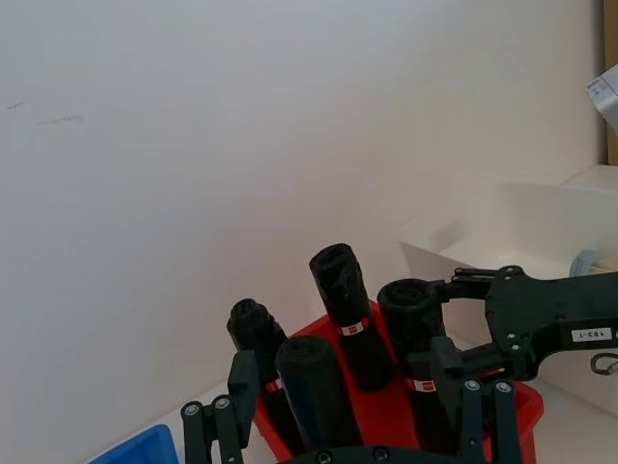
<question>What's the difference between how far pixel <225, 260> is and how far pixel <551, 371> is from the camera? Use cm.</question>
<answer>13.7 cm, approximately.</answer>
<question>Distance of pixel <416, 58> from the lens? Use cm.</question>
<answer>57.5 cm or so.</answer>
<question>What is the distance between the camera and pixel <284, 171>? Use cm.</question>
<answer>It's roughly 52.9 cm from the lens.</answer>
